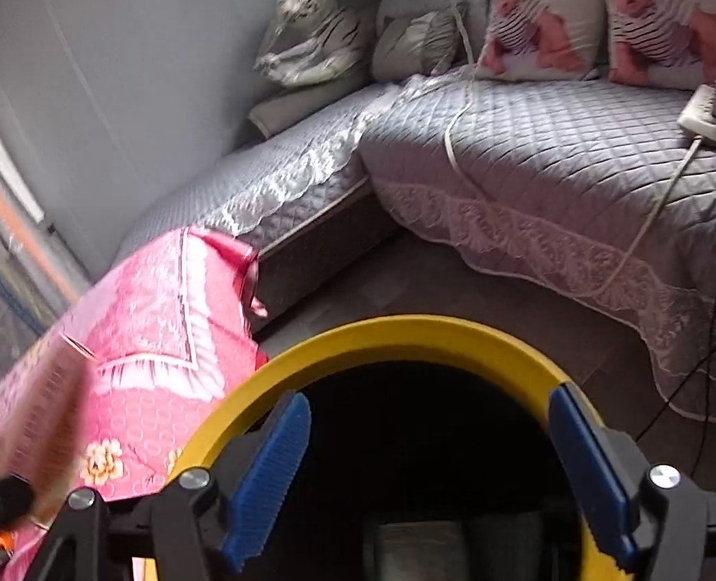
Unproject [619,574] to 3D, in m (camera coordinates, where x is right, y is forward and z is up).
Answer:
(0.086, 0.100, -0.101)

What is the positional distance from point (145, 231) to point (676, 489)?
5.562 ft

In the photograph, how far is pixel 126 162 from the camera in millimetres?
1737

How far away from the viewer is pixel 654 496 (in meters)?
0.058

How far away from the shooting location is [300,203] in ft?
3.738

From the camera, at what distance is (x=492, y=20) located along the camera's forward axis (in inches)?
37.07

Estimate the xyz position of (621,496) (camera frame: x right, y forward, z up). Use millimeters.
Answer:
(49, 62, -41)

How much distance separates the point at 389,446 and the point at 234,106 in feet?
6.420

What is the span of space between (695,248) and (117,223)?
7.128 ft

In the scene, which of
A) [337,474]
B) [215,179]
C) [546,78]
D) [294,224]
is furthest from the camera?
[215,179]

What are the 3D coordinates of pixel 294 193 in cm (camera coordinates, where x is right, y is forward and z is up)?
(-18.0, 112.5, 26.3)

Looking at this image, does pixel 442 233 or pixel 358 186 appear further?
pixel 358 186

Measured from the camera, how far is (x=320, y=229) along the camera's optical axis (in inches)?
47.83

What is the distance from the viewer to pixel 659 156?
0.414 m

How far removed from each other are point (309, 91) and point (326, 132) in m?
0.610

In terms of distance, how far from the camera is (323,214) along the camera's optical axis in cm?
117.9

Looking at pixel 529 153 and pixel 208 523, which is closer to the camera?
pixel 208 523

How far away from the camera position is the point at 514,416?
219 mm

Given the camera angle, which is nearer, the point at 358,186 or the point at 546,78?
the point at 546,78

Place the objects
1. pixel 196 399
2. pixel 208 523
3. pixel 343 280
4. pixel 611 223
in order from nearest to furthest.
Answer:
1. pixel 208 523
2. pixel 196 399
3. pixel 611 223
4. pixel 343 280

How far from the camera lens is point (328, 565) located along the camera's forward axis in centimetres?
27.6

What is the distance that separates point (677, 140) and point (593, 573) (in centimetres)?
56.6

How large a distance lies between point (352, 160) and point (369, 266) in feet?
1.181
